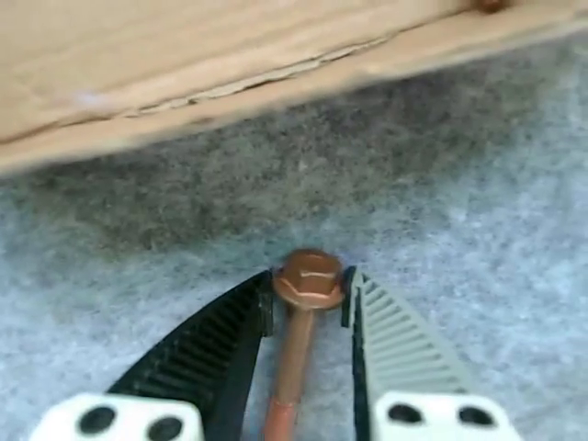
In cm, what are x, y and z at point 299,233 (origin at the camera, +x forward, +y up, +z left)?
(11.4, -0.4, -0.2)

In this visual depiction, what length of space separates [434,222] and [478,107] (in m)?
0.031

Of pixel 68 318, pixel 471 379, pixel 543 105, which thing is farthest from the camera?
pixel 68 318

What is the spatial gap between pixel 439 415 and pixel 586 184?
0.252 ft

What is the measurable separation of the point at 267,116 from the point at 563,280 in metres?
0.095

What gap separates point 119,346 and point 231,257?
0.046 metres

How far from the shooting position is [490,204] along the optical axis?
111 millimetres

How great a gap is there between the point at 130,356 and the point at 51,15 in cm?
9.5

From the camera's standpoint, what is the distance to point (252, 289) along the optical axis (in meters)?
0.112

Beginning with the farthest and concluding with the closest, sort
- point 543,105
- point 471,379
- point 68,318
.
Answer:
point 68,318, point 543,105, point 471,379

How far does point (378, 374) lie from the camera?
8.4 cm

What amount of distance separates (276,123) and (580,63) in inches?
2.94

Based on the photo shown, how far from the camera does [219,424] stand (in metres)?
0.080

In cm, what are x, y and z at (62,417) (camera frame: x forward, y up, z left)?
(7.1, -3.4, 3.9)

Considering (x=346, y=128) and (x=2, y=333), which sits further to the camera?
(x=2, y=333)

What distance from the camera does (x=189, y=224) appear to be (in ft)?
0.373

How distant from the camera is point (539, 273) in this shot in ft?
0.387

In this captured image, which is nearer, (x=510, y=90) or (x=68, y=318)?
(x=510, y=90)

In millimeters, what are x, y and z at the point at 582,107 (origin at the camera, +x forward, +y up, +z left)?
(103, 28, -71)

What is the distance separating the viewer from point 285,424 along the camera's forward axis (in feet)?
0.399

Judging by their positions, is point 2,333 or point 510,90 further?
point 2,333

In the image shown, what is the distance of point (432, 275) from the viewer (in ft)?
0.388

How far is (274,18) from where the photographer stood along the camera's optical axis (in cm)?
9.5
